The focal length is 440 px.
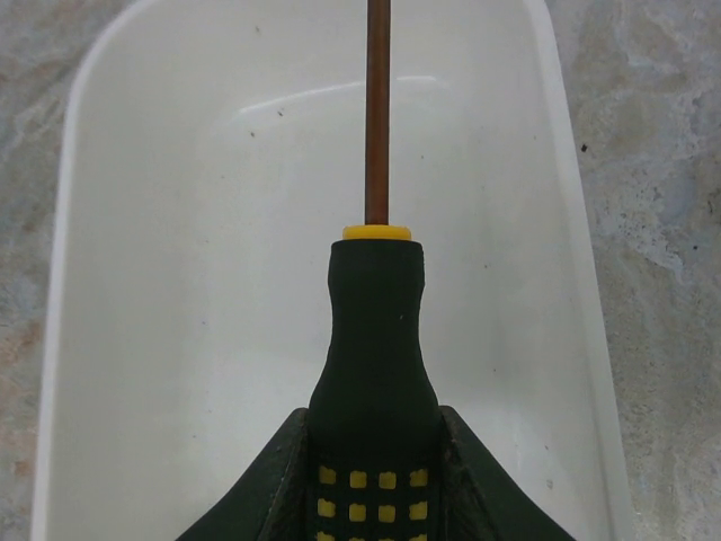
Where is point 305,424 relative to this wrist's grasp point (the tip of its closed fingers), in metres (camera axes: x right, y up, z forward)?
(-0.013, 0.006, -0.013)

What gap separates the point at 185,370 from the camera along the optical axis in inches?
7.53

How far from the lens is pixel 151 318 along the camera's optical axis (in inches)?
7.20

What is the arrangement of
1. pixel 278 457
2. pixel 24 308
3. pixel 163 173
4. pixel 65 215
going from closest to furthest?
1. pixel 278 457
2. pixel 65 215
3. pixel 163 173
4. pixel 24 308

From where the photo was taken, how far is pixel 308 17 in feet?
0.553

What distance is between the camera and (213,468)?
0.183 m

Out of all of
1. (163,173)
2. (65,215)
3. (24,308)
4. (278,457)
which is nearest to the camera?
(278,457)

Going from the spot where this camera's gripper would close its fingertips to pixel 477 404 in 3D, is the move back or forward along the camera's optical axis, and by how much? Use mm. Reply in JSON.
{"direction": "forward", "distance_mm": 73}

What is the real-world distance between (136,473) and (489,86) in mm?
202

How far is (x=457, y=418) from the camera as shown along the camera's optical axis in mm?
82

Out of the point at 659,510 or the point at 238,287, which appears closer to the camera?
the point at 659,510

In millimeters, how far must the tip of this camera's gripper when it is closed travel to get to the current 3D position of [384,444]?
20

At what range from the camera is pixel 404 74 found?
0.642 feet

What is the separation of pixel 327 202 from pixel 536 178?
0.286 feet

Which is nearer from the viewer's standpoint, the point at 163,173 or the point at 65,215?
the point at 65,215

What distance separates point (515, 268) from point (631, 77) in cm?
9.7

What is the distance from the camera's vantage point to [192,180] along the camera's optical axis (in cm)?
20.4

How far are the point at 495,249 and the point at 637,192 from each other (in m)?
0.060

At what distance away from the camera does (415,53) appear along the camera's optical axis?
183mm

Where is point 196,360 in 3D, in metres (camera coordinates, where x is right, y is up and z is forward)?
(-0.074, -0.039, 0.192)

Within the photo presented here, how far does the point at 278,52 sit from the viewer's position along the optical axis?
18.3 centimetres

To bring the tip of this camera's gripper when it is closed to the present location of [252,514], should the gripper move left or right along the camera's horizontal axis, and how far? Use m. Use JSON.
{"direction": "left", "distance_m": 0.016}

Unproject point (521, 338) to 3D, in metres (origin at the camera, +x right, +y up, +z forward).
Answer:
(0.058, -0.025, 0.164)

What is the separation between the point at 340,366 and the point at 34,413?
0.678 ft

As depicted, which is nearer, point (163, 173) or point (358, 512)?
point (358, 512)

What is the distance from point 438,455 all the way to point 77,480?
4.98 inches

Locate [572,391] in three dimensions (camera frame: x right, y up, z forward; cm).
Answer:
(6.8, -3.9, 14.3)
